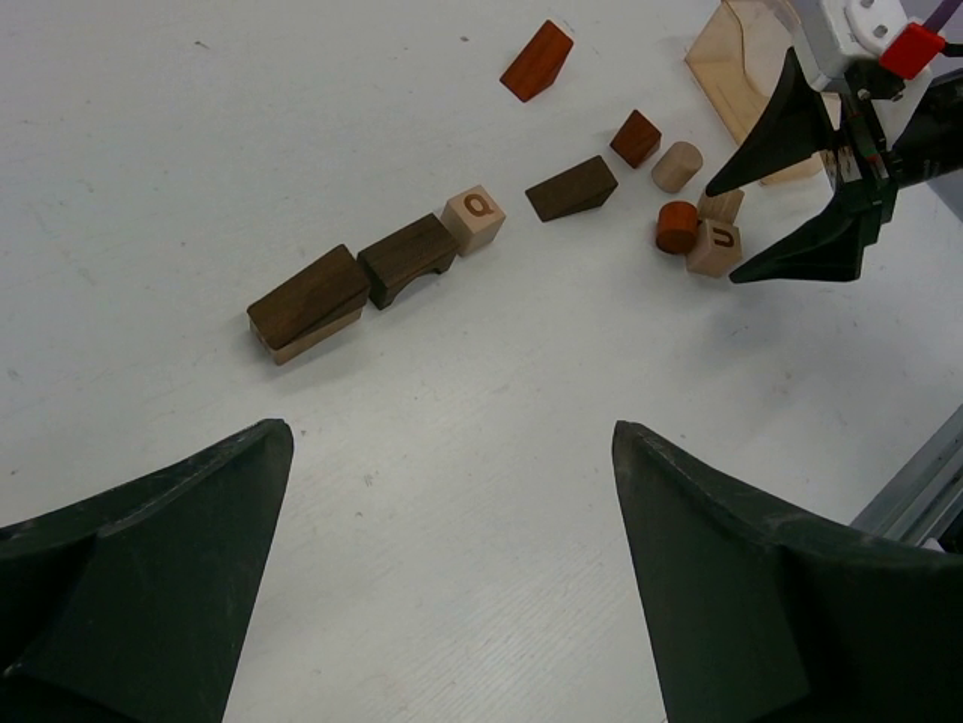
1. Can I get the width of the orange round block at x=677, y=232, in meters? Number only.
0.029
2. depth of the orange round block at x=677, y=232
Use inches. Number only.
17.5
